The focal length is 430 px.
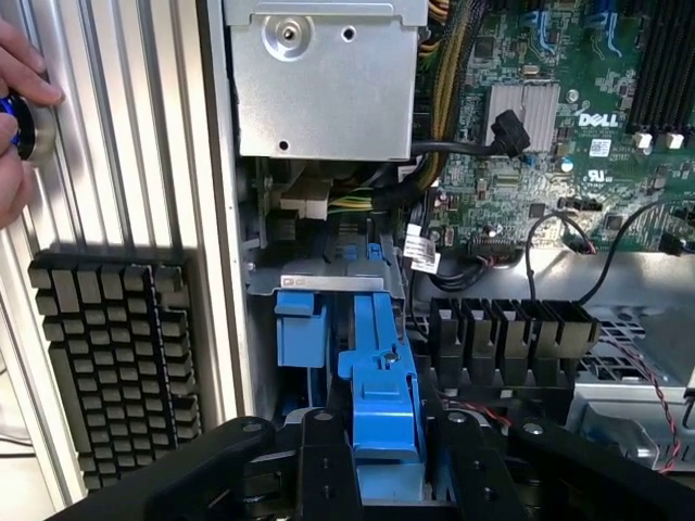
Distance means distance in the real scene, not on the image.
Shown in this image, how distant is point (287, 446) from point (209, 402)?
326 millimetres

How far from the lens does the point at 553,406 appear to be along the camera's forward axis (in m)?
0.274

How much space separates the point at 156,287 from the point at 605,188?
341 millimetres

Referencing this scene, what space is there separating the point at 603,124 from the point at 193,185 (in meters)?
0.300

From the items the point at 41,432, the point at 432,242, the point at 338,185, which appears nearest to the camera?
the point at 432,242

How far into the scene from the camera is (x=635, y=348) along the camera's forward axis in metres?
0.310

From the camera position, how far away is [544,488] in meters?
0.098

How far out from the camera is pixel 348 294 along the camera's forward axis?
0.661ft

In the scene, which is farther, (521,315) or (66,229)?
(66,229)

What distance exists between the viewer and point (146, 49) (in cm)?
29.9

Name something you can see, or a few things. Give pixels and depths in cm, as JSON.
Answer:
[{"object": "black finned block", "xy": [114, 368], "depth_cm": 36.1}, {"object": "disk", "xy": [381, 368], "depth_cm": 13.4}]

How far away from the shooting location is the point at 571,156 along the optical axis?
0.297 meters

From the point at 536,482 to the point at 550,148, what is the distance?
0.243m

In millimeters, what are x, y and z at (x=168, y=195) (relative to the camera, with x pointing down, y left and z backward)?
(-55, 141, -336)

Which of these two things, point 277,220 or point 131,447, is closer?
point 277,220

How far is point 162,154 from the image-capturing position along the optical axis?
0.325m

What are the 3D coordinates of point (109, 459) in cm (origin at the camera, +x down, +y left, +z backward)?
(18.4, 22.5, -40.0)

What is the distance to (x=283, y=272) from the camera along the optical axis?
7.41 inches
